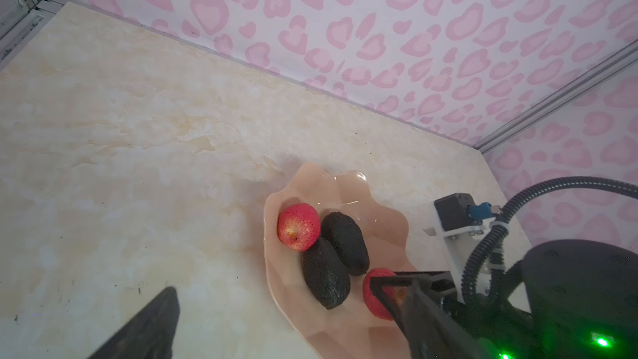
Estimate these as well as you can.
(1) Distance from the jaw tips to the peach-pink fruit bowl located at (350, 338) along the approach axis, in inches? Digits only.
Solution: 4.4
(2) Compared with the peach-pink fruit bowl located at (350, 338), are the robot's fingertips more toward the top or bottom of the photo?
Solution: top
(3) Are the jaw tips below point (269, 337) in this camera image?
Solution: no
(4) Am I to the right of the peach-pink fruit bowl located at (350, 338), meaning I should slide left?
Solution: no
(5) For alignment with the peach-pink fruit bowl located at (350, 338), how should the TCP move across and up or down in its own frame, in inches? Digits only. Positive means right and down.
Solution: 3.0, 8.9
